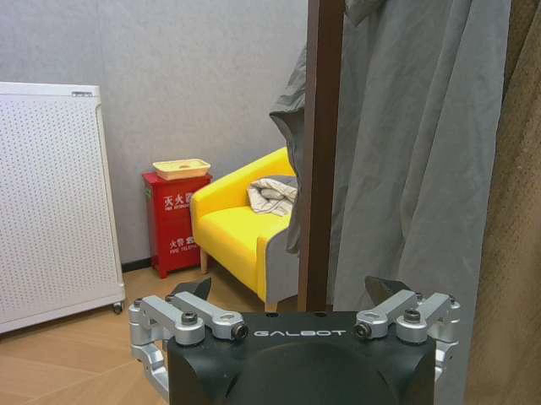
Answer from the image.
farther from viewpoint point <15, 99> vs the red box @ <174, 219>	The red box @ <174, 219>
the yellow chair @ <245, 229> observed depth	1.58 m
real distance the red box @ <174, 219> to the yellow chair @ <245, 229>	0.50 m
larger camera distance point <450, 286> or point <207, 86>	Point <207, 86>
